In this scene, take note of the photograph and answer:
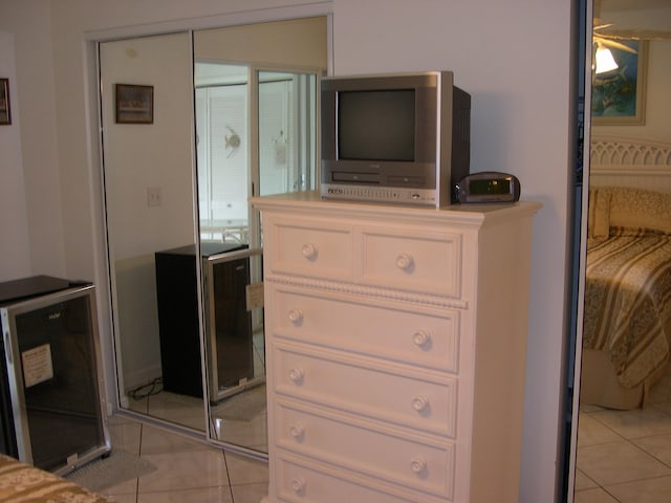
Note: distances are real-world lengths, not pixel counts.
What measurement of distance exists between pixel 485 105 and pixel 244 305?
4.84ft

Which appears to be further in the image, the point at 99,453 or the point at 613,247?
the point at 99,453

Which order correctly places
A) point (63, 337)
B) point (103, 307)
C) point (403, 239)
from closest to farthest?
1. point (403, 239)
2. point (63, 337)
3. point (103, 307)

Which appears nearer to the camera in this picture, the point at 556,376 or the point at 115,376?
the point at 556,376

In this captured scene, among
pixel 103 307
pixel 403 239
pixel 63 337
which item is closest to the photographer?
pixel 403 239

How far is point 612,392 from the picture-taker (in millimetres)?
2488

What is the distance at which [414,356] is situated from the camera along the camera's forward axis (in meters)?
2.15

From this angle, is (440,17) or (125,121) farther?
(125,121)

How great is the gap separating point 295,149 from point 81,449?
1646 mm

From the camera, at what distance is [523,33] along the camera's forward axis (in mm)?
2393

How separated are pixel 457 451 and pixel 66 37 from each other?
2.80 m

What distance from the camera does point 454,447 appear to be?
6.98 feet

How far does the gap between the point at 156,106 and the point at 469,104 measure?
1.71 m

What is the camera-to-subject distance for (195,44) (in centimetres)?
322

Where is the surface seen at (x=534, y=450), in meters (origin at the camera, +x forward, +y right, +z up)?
(2.58, 0.71, -0.71)

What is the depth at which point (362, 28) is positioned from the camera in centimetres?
271

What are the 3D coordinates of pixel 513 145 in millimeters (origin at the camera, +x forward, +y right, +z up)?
(2463, 606, 363)

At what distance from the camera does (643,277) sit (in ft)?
7.85

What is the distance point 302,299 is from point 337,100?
648mm

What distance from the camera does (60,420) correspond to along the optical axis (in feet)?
10.3

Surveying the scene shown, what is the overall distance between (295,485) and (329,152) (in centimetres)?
115

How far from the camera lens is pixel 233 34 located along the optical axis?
10.2ft

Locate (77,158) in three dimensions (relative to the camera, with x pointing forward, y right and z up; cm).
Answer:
(366, -131, 47)
